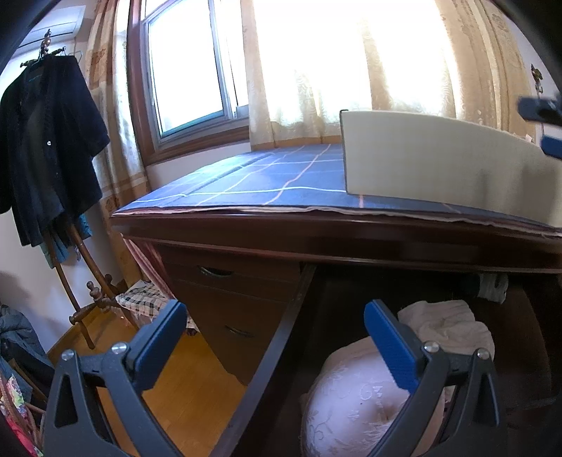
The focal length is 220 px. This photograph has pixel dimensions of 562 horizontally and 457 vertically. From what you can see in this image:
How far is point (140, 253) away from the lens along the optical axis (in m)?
0.420

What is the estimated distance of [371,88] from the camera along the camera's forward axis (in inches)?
19.31

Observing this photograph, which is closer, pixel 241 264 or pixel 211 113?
pixel 241 264

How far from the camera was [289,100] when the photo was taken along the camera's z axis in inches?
23.99

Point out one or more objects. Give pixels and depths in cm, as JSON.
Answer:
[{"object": "open drawer", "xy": [267, 355], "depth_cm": 14.6}]

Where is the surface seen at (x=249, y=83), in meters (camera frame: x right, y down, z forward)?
(-0.088, -0.549, 0.606)

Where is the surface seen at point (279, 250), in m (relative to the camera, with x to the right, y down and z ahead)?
(0.004, 0.010, 0.220)

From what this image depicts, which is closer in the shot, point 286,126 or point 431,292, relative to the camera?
point 431,292

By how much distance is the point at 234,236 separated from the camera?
22.8cm

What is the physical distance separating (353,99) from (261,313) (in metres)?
0.652

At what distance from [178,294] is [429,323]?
47.2 cm

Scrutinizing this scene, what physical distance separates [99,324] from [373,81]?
73.05 inches

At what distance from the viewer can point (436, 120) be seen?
12.3cm

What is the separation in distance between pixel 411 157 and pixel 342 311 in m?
0.200

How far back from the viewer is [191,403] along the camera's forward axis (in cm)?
59.5

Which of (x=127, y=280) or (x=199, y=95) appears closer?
(x=199, y=95)

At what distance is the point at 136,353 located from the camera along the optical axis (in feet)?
0.200

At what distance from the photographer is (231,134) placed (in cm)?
79.3
